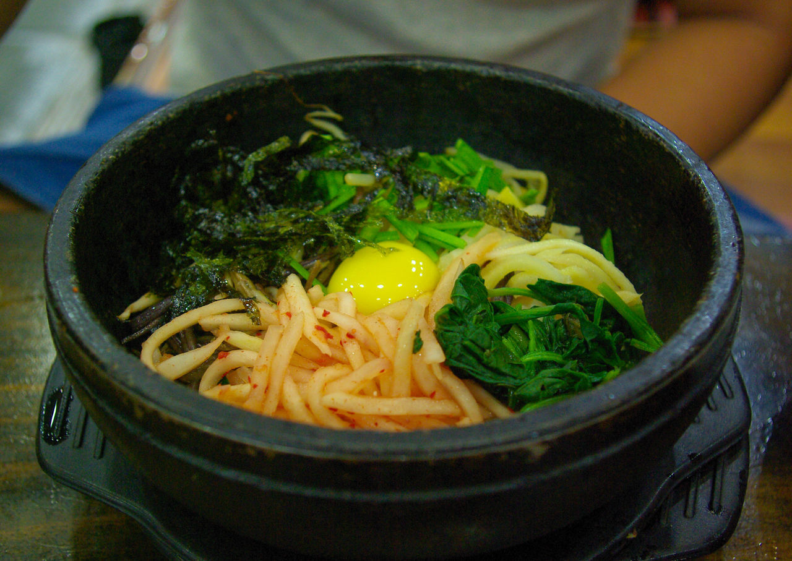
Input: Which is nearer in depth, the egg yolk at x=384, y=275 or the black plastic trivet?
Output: the black plastic trivet
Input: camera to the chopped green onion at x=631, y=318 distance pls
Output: about 25.2 cm
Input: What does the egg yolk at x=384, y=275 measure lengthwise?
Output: about 3.4 cm
